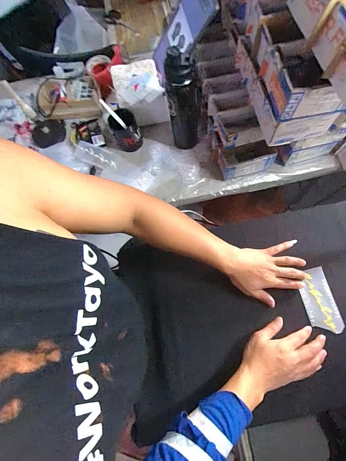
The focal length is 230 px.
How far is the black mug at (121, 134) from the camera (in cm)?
72.9
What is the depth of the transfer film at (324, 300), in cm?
50.1
